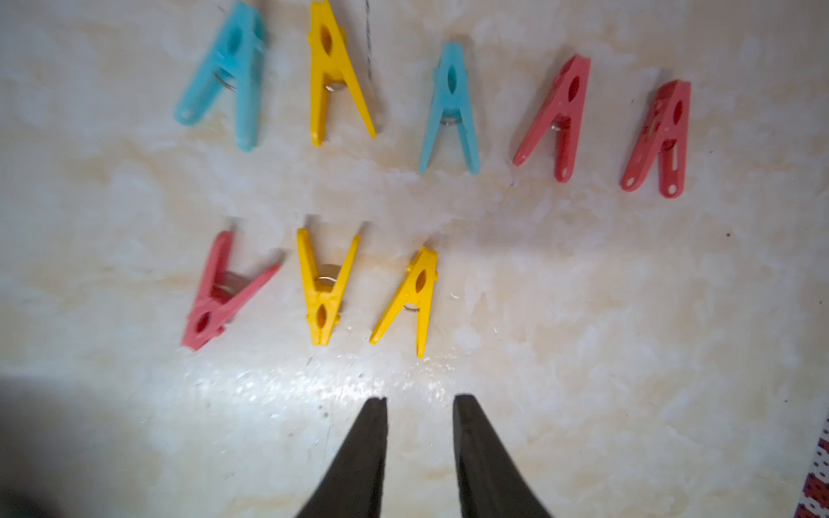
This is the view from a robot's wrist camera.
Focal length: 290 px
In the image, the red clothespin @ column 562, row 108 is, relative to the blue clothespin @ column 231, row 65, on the right.
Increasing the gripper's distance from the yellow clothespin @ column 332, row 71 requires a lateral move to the right.
